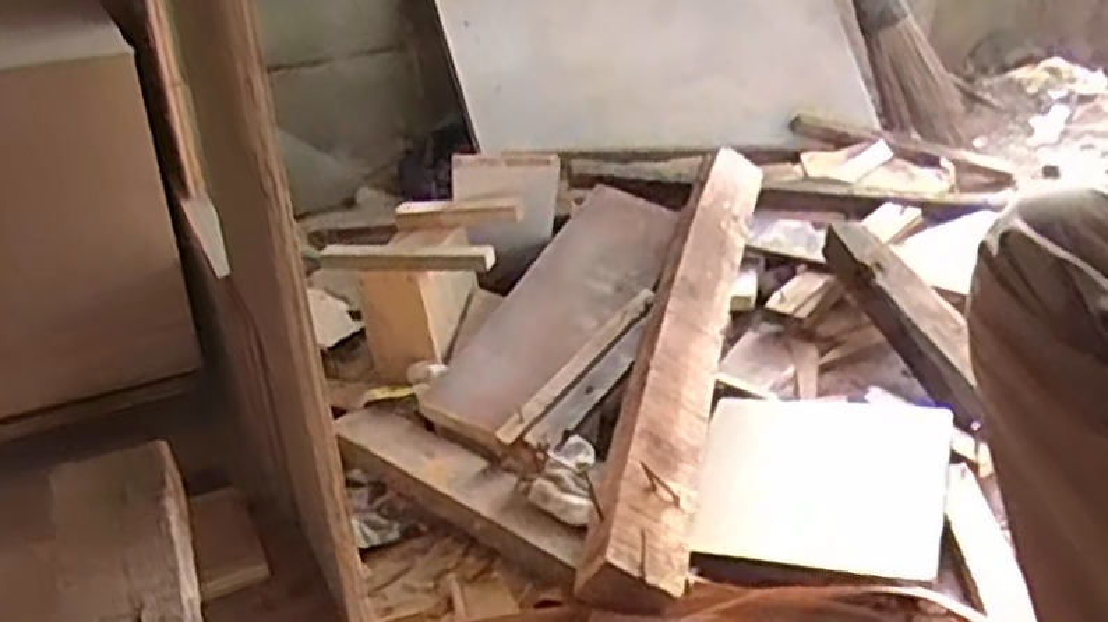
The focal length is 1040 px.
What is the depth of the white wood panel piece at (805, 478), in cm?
89.5
